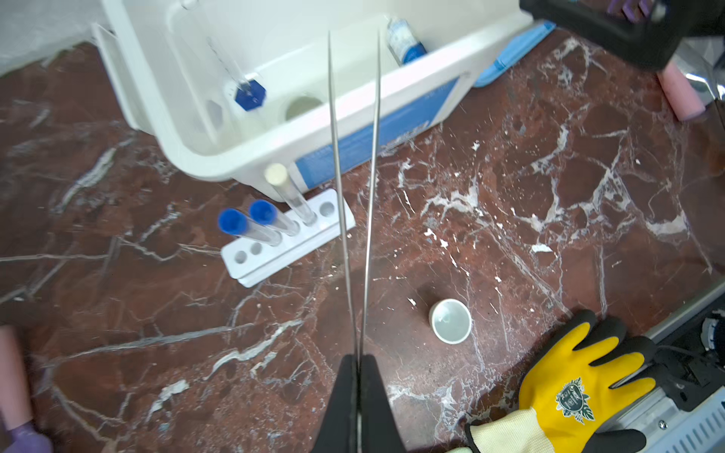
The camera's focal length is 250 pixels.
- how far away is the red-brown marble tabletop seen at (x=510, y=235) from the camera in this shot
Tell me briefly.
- Approximately 13.6 in.
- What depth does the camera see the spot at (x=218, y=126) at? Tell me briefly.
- The camera is 9.8 in from the spot at (x=218, y=126).
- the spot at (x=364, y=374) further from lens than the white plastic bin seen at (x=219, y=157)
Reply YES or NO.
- NO.
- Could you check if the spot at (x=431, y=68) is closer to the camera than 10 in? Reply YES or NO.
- YES.
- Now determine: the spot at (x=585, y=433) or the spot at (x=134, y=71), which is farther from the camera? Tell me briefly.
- The spot at (x=585, y=433), it's more distant.
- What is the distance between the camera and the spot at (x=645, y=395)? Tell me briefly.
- About 12.3 in from the camera.
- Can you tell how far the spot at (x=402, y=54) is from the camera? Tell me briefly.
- Around 14.1 in.
